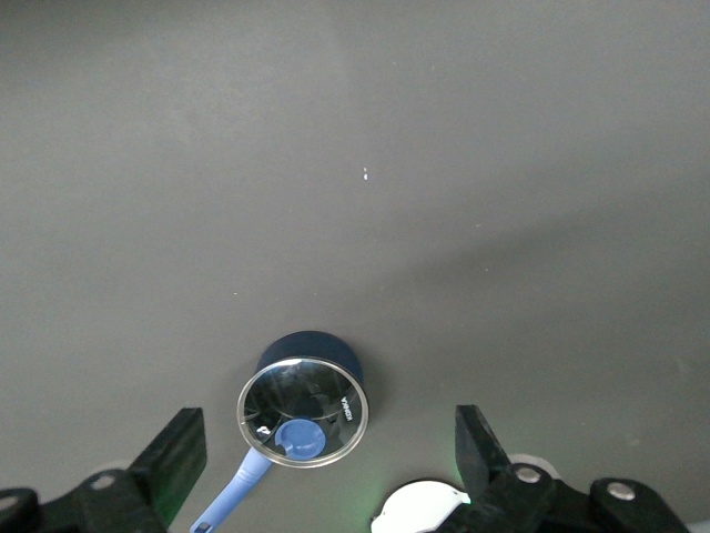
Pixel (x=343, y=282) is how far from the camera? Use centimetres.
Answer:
Pixel (x=343, y=282) sits about 59.7 centimetres away.
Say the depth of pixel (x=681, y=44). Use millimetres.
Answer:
About 512 millimetres.
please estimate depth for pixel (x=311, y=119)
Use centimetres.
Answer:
Looks like 52.8 centimetres.
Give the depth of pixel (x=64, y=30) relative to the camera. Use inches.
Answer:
Roughly 19.3 inches from the viewpoint.
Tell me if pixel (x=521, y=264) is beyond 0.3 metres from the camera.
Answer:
Yes
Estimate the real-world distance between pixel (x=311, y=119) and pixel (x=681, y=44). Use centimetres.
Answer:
Straight line: 45.3 centimetres.
